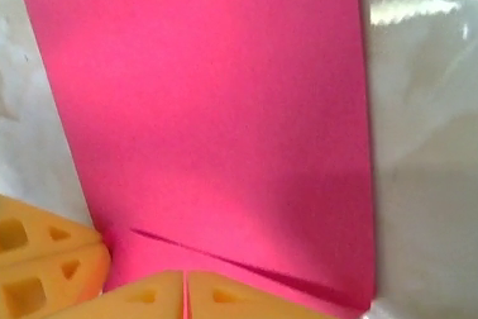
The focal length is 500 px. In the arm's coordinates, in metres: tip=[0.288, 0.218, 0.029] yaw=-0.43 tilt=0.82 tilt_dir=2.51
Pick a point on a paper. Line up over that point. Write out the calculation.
Paper: pixel (209, 50)
Going straight down, the gripper lands at: (256, 249)
Gap right in the image ≈ -0.014 m
Gap up in the image ≈ 0.042 m
Image right, in the arm's axes = (cos(yaw), sin(yaw)) = (cos(-0.43), sin(-0.43)) = (0.909, -0.417)
Image up, in the arm's axes = (-sin(yaw), cos(yaw)) = (0.417, 0.909)
Move = gap right · image right + gap up · image up = -0.014 · (0.909, -0.417) + 0.042 · (0.417, 0.909) = (0.005, 0.044) m
Goal = tip + move = (0.288, 0.218) + (0.005, 0.044) = (0.293, 0.262) m
Length of the move = √(0.005² + 0.044²) = 0.044 m
Already lined up (within 0.02 m)? 0.044 ≥ 0.02, so no
